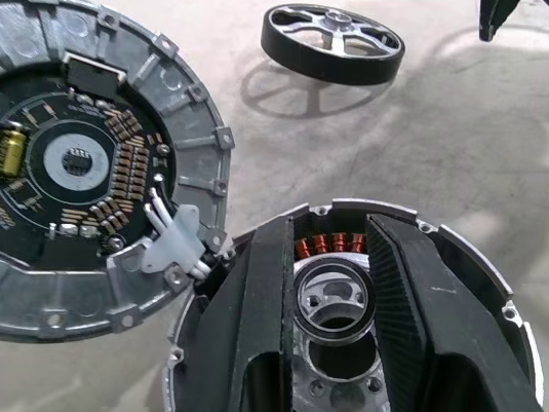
Q: How far into the scene is point <389, 100>, counting from the camera?
A: Close to 22.1 centimeters.
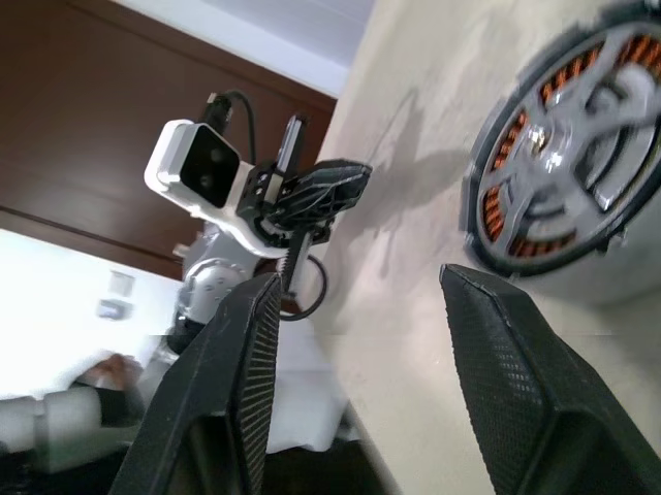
Q: How far into the scene is point <606, 197>, counting from the camera?
A: Close to 10.9 centimeters.
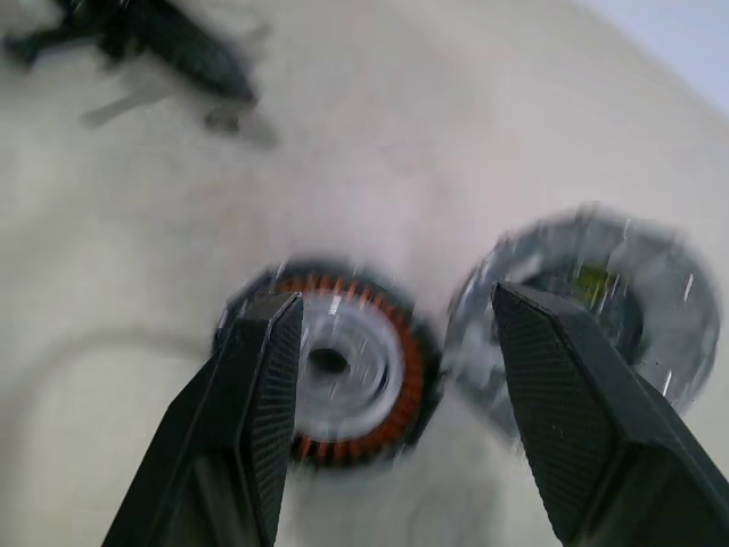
Q: How far into the scene is point <193, 344>, counting from the camera?
A: Close to 19.2 centimeters.
